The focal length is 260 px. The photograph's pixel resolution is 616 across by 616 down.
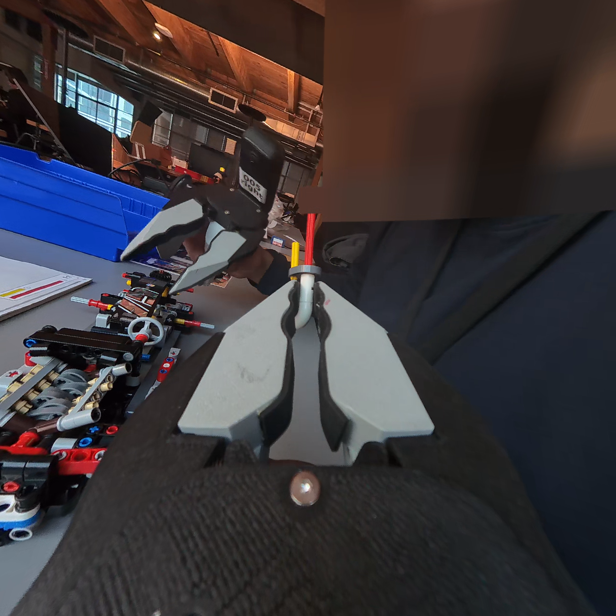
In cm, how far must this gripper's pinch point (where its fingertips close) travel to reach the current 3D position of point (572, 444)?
18.5

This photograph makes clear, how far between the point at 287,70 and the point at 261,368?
6.06 metres

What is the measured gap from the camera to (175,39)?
4.70 m

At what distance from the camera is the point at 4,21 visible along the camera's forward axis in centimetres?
458.7

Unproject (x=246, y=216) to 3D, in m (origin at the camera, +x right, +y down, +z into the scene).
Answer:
(-0.072, -0.108, 0.305)

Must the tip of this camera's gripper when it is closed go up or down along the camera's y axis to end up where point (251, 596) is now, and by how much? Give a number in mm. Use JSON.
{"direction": "down", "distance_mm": 58}

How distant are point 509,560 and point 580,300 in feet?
0.67

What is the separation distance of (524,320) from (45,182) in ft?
1.90

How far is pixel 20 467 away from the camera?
0.10 m

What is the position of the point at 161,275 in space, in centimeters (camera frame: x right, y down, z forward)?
(-16.2, -3.6, 28.5)

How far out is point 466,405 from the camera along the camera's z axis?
7.0cm

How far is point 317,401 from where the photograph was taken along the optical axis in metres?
0.26

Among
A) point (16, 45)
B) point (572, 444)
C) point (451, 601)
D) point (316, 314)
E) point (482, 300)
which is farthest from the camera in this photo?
point (16, 45)

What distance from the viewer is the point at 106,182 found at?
0.53 m

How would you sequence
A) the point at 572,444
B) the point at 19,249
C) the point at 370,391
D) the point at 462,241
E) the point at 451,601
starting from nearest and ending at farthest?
1. the point at 451,601
2. the point at 370,391
3. the point at 572,444
4. the point at 462,241
5. the point at 19,249

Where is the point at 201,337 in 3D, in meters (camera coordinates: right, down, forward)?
(-0.121, 0.034, 0.296)

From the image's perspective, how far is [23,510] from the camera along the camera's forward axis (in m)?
0.10

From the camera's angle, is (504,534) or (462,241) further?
(462,241)

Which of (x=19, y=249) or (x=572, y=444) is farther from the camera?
(x=19, y=249)

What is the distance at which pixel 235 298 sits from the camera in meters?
0.44

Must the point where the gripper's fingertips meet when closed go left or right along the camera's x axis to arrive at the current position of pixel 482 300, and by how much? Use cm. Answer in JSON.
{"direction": "right", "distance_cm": 14.5}

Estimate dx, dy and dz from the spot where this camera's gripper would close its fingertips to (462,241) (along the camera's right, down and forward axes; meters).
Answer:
(0.149, -0.049, 0.096)

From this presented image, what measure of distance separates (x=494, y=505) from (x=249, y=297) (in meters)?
0.45

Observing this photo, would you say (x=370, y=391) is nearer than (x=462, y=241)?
Yes

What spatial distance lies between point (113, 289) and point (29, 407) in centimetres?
23.7

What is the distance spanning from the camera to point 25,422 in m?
0.12

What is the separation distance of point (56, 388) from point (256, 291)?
0.38m
